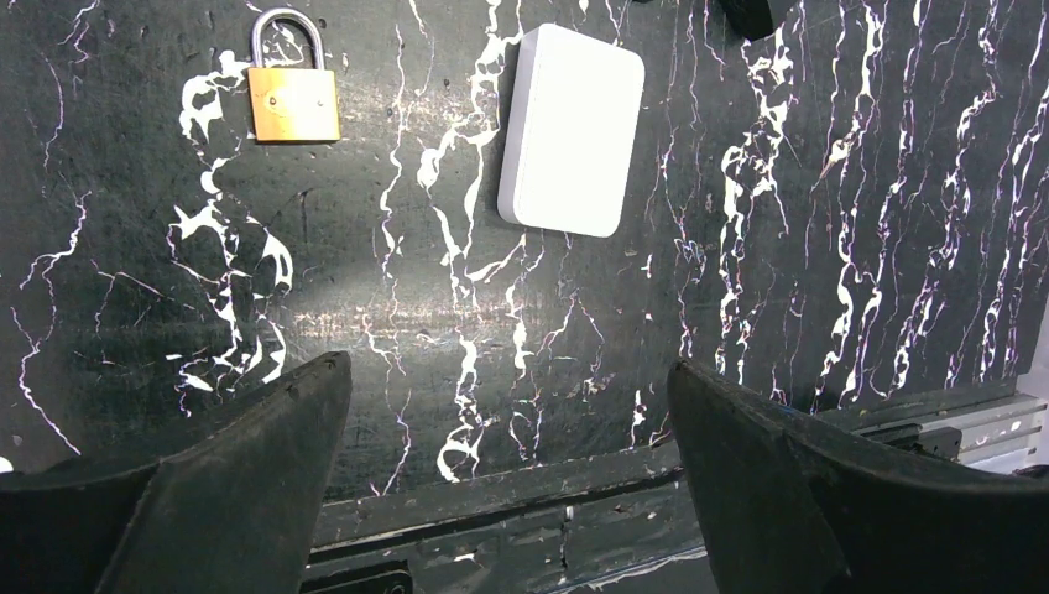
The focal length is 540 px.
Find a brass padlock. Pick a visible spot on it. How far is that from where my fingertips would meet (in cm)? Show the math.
Where the fingertips would meet: pixel (506, 366), depth ~ 14.9 cm
Brass padlock: pixel (293, 92), depth ~ 23.9 cm
Forward = object depth - fingertip depth = 23.9 - 14.9 = 9.0 cm
Right of the fingertips ~ -9.7 cm
Down from the fingertips ~ -11.2 cm
Total distance = sqrt(forward**2 + right**2 + down**2) = sqrt(9.0**2 + (-9.7)**2 + (-11.2)**2) = 17.3 cm
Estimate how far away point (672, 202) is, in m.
0.355
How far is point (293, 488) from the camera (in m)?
0.113
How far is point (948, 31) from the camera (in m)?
0.447
